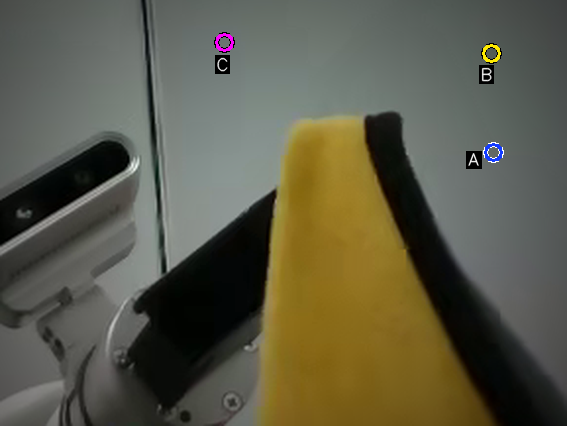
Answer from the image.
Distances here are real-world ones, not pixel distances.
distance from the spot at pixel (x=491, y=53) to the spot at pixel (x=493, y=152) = 3.2 inches.
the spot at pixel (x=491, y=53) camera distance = 36.3 inches.
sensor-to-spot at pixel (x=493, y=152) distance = 35.5 inches.
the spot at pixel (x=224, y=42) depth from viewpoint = 34.5 inches.
